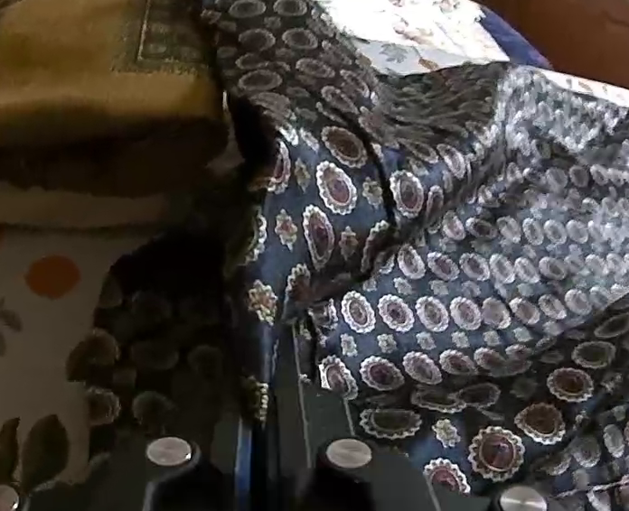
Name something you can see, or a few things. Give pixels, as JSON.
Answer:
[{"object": "navy medallion-print garment", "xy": [501, 252]}]

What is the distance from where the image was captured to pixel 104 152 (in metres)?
0.20

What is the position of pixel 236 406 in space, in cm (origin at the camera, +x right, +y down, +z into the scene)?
(-1.3, 2.7, 9.6)

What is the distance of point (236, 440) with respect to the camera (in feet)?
0.28

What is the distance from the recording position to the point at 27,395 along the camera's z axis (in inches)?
6.23

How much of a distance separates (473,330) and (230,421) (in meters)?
0.12

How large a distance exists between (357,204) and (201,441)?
9.2 centimetres

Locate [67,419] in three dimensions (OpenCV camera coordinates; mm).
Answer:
(-76, 53, 158)

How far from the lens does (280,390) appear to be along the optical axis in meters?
0.10

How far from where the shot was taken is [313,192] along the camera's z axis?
0.15 metres

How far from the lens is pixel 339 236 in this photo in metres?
0.15

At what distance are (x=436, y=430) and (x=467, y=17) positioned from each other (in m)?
1.49

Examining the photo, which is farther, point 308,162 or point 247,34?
point 247,34

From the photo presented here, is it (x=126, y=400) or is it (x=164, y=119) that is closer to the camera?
(x=126, y=400)

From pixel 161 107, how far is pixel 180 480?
0.14 metres

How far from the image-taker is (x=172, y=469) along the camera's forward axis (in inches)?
2.97

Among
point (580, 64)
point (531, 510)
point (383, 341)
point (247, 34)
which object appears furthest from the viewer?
point (580, 64)

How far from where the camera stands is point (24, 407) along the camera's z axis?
6.11 inches
